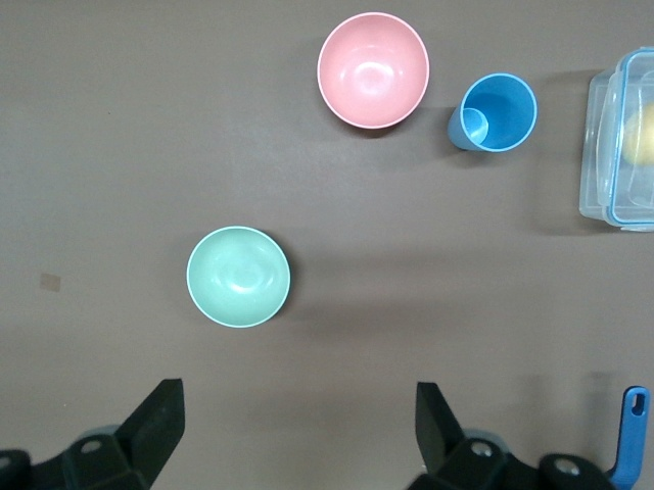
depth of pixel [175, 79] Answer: 0.536 m, roughly.
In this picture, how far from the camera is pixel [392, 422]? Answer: That's 0.592 m.
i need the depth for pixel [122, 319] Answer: Around 0.583 m.
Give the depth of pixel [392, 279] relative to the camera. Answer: I'd estimate 0.564 m.
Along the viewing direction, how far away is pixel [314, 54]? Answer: About 0.528 m.
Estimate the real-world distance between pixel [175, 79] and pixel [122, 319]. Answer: Around 0.354 m.
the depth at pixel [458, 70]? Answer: The camera is 0.524 m from pixel [458, 70].
